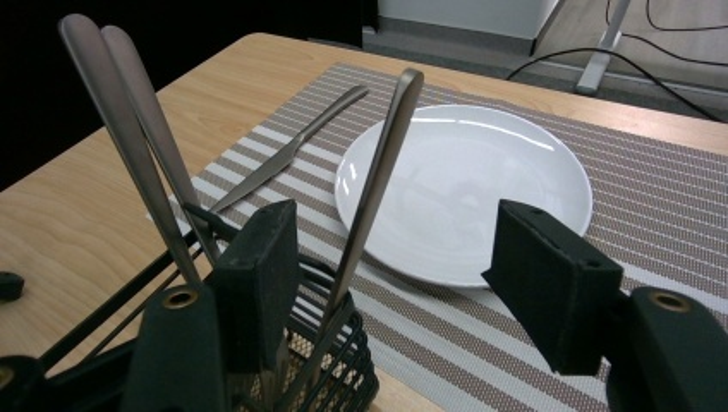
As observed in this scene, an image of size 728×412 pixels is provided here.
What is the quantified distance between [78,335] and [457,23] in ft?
6.222

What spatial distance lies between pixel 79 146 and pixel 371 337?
406 mm

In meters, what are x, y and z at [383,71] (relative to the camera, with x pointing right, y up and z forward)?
(0.025, 0.167, 0.462)

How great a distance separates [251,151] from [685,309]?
1.218 feet

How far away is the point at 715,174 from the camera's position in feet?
0.996

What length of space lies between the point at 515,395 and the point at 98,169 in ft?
1.431

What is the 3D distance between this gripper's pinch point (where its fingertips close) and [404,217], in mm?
190

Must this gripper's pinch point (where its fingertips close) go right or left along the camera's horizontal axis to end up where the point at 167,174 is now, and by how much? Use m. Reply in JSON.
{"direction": "left", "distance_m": 0.086}

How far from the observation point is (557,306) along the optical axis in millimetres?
75

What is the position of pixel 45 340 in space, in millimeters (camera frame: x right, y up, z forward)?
(-231, -99, 270)

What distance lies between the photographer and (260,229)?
0.267ft

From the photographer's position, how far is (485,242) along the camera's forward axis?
277 mm

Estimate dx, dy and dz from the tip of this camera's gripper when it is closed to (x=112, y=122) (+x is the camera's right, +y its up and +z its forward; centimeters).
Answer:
(-9.6, 3.5, 1.7)

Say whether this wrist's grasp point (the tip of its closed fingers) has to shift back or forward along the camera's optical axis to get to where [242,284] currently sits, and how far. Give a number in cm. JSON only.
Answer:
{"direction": "back", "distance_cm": 4.5}

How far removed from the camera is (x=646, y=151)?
327 millimetres

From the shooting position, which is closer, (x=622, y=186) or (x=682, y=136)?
(x=622, y=186)

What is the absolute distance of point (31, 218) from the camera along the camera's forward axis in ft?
1.159

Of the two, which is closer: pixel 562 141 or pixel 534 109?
pixel 562 141

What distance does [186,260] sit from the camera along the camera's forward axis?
15.3cm

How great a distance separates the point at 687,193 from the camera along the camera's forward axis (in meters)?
0.293

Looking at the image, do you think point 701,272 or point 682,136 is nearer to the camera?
point 701,272

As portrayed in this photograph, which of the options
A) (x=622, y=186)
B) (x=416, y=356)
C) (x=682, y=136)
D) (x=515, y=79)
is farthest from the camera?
(x=515, y=79)

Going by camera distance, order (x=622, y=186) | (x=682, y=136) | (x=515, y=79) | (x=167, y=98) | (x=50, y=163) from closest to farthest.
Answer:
(x=622, y=186)
(x=682, y=136)
(x=50, y=163)
(x=167, y=98)
(x=515, y=79)

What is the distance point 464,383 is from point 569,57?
176.5 centimetres

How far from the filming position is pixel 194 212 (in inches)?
5.36

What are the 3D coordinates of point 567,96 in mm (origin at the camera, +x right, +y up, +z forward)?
(216, 115, 392)

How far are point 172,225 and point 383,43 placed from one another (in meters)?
1.952
